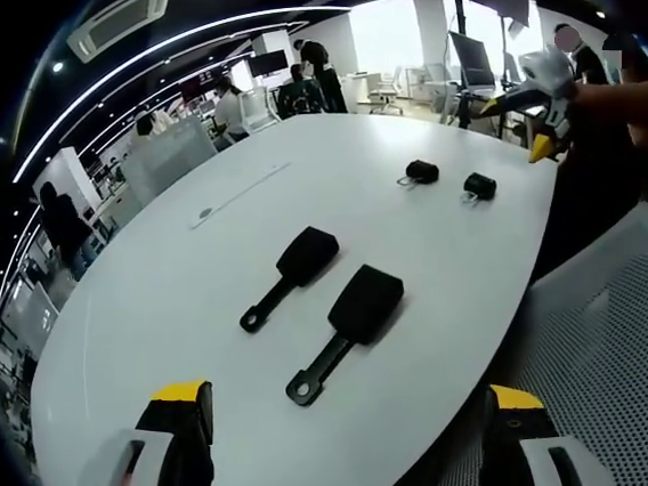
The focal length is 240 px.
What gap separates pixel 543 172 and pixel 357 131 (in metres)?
0.514

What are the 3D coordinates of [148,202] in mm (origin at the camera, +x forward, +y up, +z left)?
(856, 201, 771)

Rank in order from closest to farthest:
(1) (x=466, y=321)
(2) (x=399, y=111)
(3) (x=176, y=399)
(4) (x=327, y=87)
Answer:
(3) (x=176, y=399)
(1) (x=466, y=321)
(4) (x=327, y=87)
(2) (x=399, y=111)

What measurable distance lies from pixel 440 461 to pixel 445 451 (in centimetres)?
1.1

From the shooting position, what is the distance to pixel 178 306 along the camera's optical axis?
333mm

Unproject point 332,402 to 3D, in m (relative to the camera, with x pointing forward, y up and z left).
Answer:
(0.187, -0.144, -0.005)

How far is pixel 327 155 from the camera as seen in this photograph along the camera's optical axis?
22.28 inches

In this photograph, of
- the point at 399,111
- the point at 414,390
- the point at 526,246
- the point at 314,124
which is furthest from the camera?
the point at 399,111

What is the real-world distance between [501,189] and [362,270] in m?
0.310

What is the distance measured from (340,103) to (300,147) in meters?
2.465

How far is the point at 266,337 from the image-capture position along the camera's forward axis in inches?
10.10

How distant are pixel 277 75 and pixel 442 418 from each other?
14.257 ft

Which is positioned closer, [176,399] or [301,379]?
[176,399]

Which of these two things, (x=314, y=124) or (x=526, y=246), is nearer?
(x=526, y=246)

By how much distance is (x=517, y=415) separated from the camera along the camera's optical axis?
0.165ft

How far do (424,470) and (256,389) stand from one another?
18.7 cm

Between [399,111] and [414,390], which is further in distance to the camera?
[399,111]

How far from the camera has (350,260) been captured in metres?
0.305

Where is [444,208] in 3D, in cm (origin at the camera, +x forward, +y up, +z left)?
(33.4, 5.7, -18.0)

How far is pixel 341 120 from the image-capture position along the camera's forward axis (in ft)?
2.623

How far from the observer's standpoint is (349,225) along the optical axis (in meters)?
0.356

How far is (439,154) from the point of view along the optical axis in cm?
46.2

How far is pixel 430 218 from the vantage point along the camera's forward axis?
1.066ft
